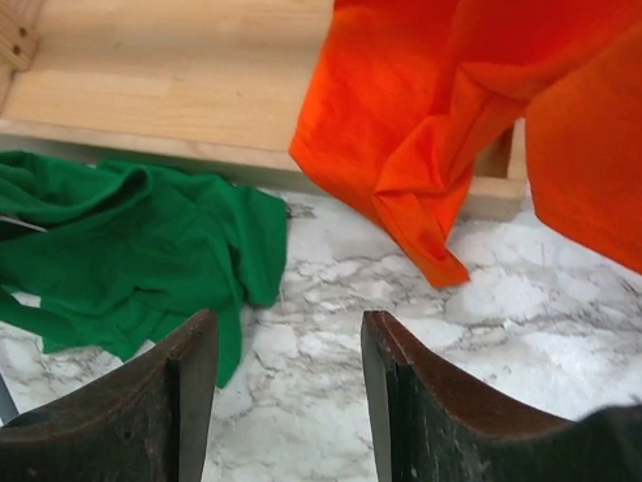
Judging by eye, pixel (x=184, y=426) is ten centimetres from the camera.
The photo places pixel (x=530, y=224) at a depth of forty-four centimetres.
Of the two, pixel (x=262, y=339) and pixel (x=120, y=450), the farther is pixel (x=262, y=339).
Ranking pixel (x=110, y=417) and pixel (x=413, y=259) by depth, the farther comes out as pixel (x=413, y=259).
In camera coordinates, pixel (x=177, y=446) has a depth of ten centimetres.
